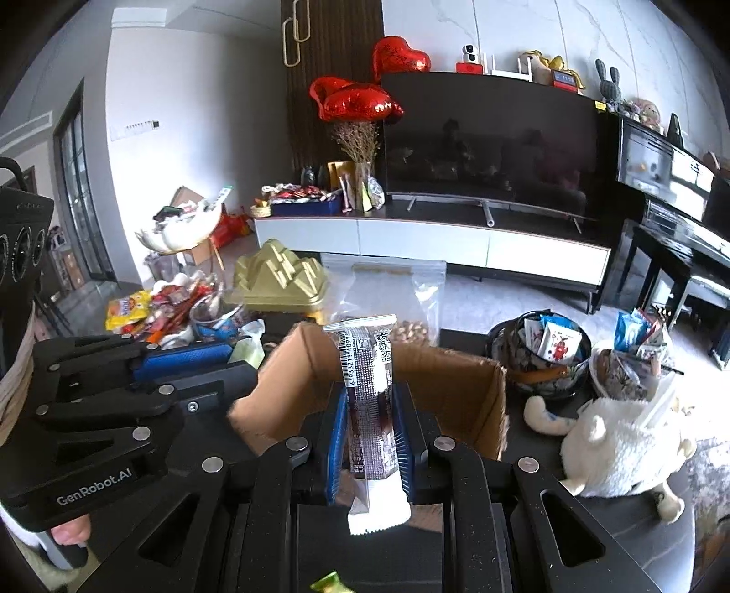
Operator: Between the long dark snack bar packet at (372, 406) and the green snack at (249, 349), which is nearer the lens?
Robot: The long dark snack bar packet
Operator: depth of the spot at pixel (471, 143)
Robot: 118.0cm
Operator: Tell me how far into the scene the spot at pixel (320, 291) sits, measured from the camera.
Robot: 47.9cm
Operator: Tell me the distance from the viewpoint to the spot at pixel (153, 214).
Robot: 165.3cm
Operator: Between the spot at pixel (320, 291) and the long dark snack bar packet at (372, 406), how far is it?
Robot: 38.6cm
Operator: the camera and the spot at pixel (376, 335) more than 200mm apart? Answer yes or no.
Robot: No
